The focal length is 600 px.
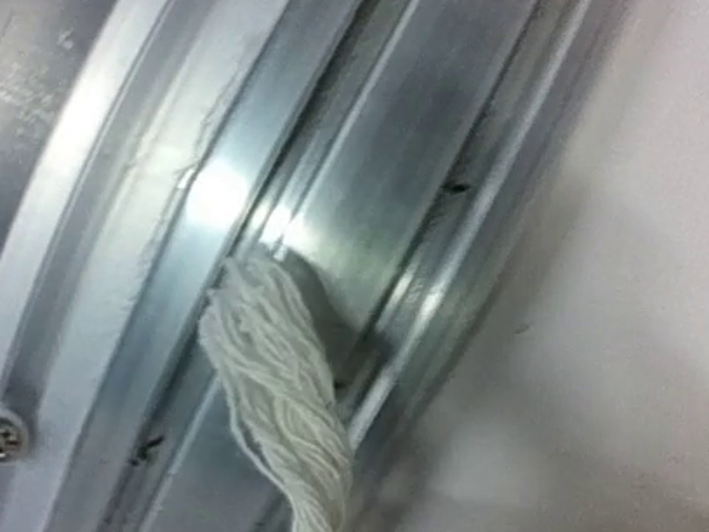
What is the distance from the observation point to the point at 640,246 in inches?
5.15

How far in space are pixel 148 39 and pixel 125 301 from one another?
4.9 cm

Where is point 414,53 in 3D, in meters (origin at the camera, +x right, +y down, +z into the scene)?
(0.012, -0.040, 0.108)

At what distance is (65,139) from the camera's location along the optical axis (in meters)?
0.099

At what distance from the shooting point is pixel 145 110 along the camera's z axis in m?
0.101

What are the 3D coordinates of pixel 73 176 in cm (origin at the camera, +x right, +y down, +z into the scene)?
(-5.1, -1.7, 10.0)

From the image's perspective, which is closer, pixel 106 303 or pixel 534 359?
pixel 106 303

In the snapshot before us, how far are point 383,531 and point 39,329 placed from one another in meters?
0.090

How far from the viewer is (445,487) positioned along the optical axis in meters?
0.133

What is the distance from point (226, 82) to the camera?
10.2 cm

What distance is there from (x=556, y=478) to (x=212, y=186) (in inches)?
4.17

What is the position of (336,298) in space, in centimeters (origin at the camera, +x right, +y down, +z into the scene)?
(-0.3, 0.6, 11.3)

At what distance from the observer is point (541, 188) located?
12.6cm

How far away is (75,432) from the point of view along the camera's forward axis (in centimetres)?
10.7

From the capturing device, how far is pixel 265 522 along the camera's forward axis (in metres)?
0.118

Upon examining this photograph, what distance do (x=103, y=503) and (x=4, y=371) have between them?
0.114 feet

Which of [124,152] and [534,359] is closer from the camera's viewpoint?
[124,152]

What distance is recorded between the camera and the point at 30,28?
95mm

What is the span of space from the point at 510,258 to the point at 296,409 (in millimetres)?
58
